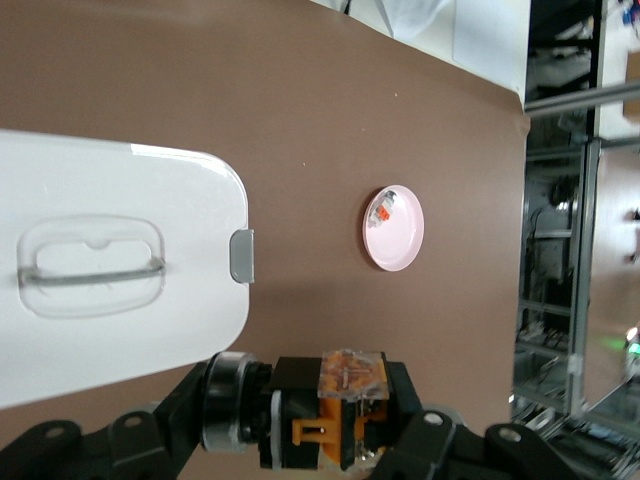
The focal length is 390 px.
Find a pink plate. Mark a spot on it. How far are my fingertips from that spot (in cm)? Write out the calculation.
Where the fingertips would meet: at (298, 390), depth: about 16.4 cm
Pink plate: at (394, 239), depth: about 84.4 cm
Ahead = object depth - fingertip depth = 84.4 - 16.4 = 68.0 cm
Right of the fingertips: about 16.5 cm
Down from the fingertips: about -7.3 cm
Straight-line distance = sqrt(ahead^2 + right^2 + down^2) = sqrt(68.0^2 + 16.5^2 + (-7.3)^2) = 70.4 cm
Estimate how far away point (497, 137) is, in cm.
109.3
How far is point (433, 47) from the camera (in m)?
0.906
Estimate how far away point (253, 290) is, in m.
0.649
